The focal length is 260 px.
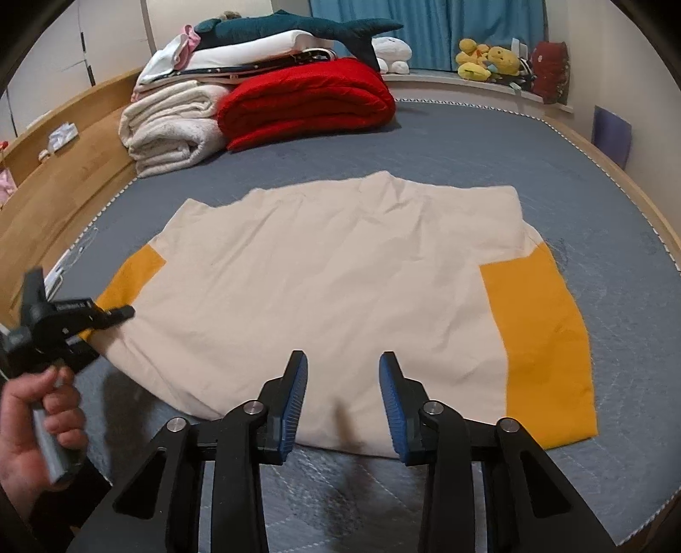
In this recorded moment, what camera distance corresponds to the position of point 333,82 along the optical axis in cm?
58.4

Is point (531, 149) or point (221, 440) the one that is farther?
point (531, 149)

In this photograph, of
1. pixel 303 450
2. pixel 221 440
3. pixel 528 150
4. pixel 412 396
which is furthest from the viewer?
pixel 528 150

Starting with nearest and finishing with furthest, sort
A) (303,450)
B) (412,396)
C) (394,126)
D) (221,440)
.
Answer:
(221,440) < (412,396) < (303,450) < (394,126)

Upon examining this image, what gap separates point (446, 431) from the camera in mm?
67

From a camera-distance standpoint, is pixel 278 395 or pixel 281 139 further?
pixel 281 139

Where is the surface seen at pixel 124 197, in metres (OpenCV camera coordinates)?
(-0.927, -0.392, 0.790)

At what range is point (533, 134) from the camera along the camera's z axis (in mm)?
671

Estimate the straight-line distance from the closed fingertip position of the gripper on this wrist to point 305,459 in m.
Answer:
0.14

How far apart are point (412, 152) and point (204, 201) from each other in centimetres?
53.4

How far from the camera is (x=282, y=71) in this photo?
1.984 ft

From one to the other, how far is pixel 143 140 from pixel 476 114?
1.40 metres

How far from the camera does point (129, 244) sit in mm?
515

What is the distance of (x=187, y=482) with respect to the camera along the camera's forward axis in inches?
1.97

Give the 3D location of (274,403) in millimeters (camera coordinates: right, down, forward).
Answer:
(-24, 41, 85)

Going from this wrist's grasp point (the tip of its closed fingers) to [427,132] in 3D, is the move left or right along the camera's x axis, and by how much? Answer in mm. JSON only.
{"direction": "right", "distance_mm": 262}

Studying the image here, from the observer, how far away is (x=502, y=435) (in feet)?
0.20

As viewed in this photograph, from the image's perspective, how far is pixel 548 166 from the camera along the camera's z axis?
1.616 feet

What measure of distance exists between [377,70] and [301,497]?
1.13 m

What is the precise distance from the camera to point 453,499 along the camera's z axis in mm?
43

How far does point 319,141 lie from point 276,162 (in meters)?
0.16

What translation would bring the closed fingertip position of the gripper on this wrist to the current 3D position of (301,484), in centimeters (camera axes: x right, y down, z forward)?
(-3.6, 13.6, 5.4)

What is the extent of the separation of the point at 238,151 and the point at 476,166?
759mm

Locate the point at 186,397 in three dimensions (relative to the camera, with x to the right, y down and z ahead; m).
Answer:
(-0.133, 0.094, 0.184)

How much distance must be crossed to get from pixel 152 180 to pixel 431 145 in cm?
105.7

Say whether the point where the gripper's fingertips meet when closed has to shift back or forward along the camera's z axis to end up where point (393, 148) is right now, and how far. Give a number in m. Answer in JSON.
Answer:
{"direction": "forward", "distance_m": 0.474}

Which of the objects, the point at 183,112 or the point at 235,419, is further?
the point at 183,112
